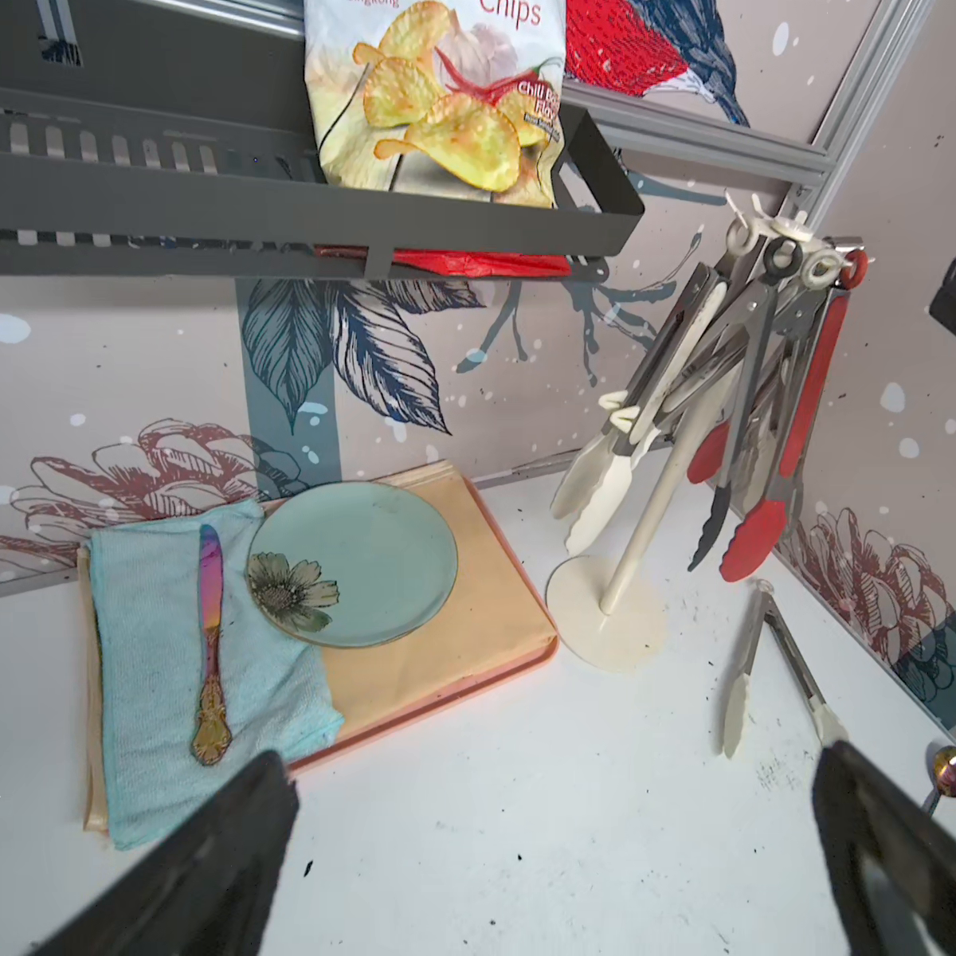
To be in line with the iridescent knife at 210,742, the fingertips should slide 250 millimeters to the left.
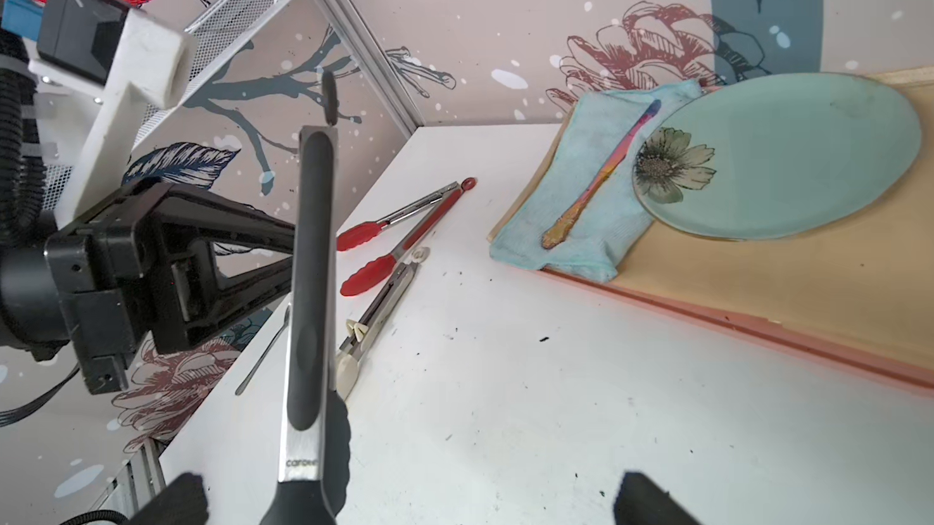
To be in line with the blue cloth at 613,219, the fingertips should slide 208 millimeters to the right.
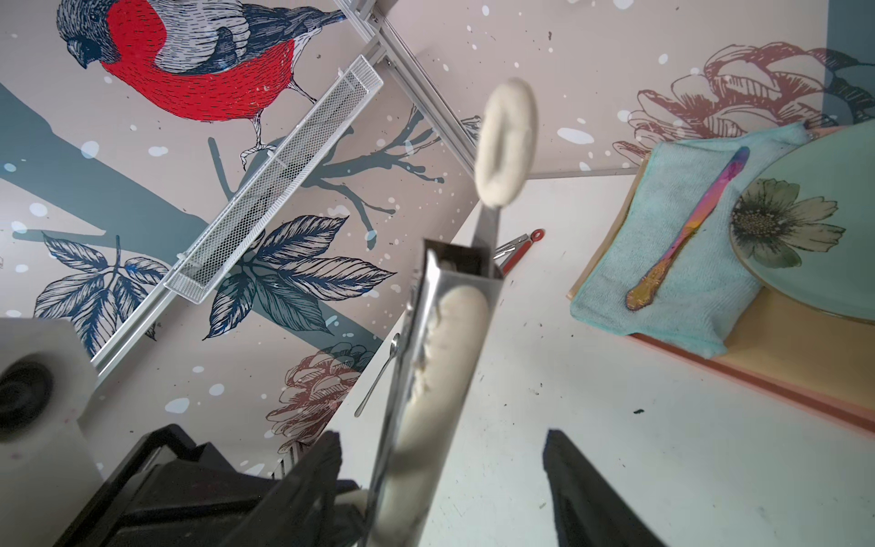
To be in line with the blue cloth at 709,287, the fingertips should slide 263 millimeters to the right.
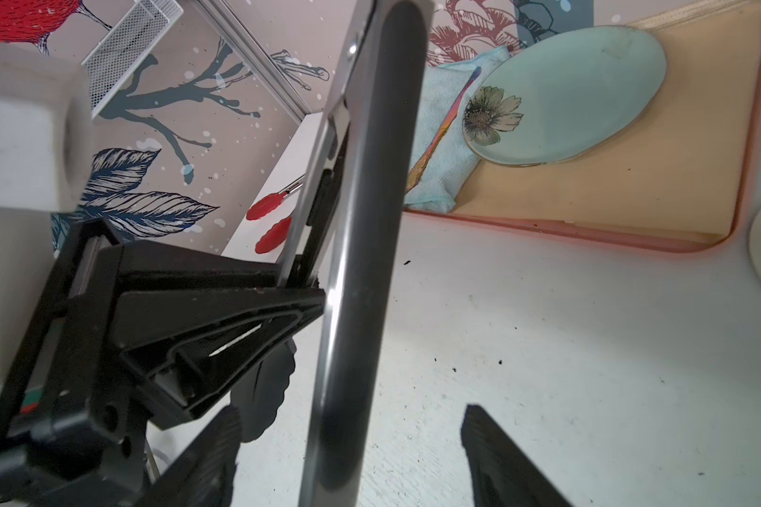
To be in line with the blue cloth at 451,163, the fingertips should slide 134 millimeters to the right.
